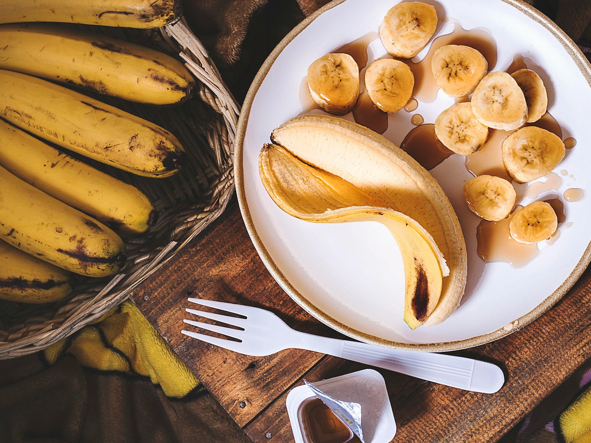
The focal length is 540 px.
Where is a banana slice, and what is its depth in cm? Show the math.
Pixel: (334, 82)
Edges: (330, 54), (339, 114)
Apparent span = √((339 − 330)² + (114 − 54)²) = 61 px
Physical span ≈ 3.1 cm
Depth = focal length × physical span ÷ apparent span = 540 × 3.1 ÷ 61 = 27.4 cm
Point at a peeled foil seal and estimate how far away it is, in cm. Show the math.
Pixel: (342, 410)
Edges: (302, 378), (364, 440)
Apparent span = √((364 − 302)² + (440 − 378)²) = 88 px
Physical span ≈ 4.3 cm
Depth = focal length × physical span ÷ apparent span = 540 × 4.3 ÷ 88 = 26.4 cm
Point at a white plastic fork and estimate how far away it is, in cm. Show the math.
Pixel: (285, 337)
Edges: (183, 320), (502, 381)
Apparent span = √((502 − 183)² + (381 − 320)²) = 325 px
Physical span ≈ 18.0 cm
Depth = focal length × physical span ÷ apparent span = 540 × 18.0 ÷ 325 = 29.9 cm
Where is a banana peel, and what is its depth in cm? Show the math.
Pixel: (371, 194)
Edges: (281, 125), (465, 283)
Apparent span = √((465 − 281)² + (283 − 125)²) = 243 px
Physical span ≈ 12.0 cm
Depth = focal length × physical span ÷ apparent span = 540 × 12.0 ÷ 243 = 26.7 cm
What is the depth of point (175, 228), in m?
0.295
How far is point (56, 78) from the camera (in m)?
0.276
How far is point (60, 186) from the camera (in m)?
0.268
